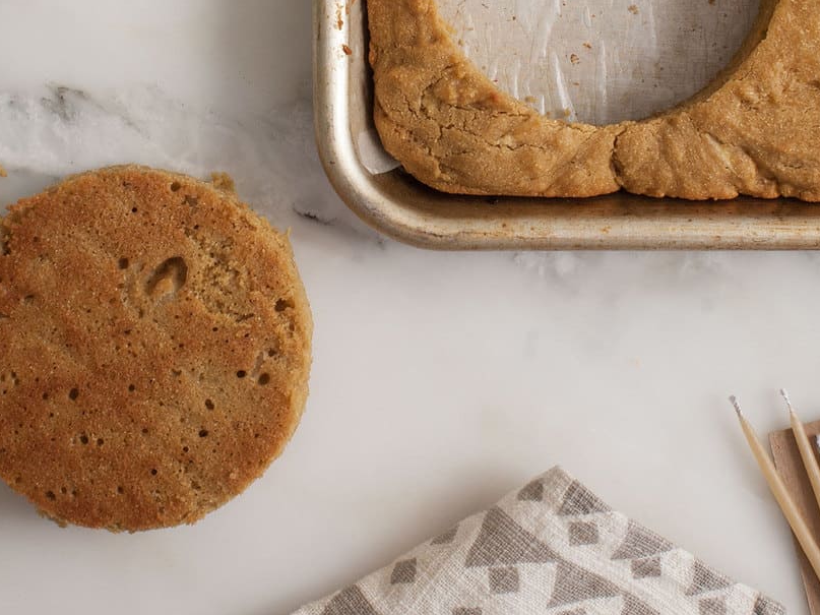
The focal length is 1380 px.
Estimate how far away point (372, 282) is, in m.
0.385
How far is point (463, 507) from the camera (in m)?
0.387
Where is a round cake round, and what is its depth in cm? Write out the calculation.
Pixel: (132, 348)
Opposite edges: (45, 513), (223, 179)
Apparent size = √((223 - 45)² + (513 - 179)²) = 378 px
Physical size ≈ 10.0 cm
Distance = focal length · physical size / apparent size = 1380 · 10.0 / 378 = 36.5 cm
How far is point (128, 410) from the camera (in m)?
0.363
